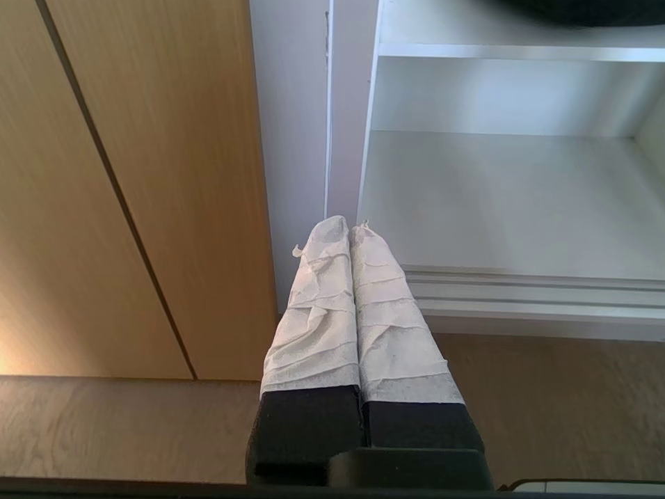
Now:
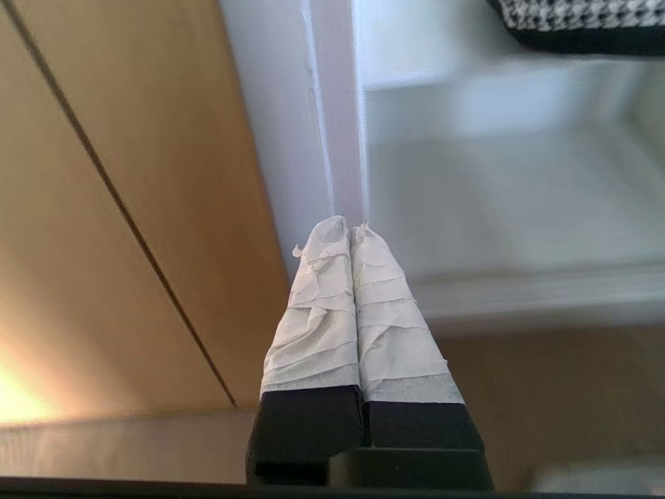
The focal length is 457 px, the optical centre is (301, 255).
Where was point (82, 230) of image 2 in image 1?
[47, 159]
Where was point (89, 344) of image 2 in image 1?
[44, 293]
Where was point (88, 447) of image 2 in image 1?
[32, 406]
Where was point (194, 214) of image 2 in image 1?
[177, 158]
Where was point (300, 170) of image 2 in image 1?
[299, 130]
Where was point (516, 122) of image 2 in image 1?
[519, 126]
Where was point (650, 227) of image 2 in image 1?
[640, 247]
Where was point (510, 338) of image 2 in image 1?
[487, 342]
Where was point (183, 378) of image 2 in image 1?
[143, 342]
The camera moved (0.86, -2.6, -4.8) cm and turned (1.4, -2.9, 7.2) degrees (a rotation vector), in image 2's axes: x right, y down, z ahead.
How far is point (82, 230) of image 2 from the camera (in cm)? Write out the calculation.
Match in image 1: (47, 159)
Lens distortion: small
Corrected for the turn = (47, 159) rotated by (-1.4, 2.9, -7.2) degrees = (68, 203)
Shift in y = 203 - 230 = -27 px
Pixels from centre = 203 - 255 = -52 px
Depth = (focal length × move down - pixels from centre × move ahead) / shift = (457 × (-2.6) - (-52) × (-4.8)) / (-27) = (-1188.2 - 249.6) / (-27) = -1437.8 / (-27) = 53.3 cm
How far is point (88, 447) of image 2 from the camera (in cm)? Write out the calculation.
Match in image 1: (32, 406)
Lens distortion: small
Corrected for the turn = (32, 406) rotated by (-1.4, 2.9, -7.2) degrees = (81, 445)
Shift in x = 81 - 88 = -7 px, too small to triangulate
Depth by eye ≈ 87.8 cm
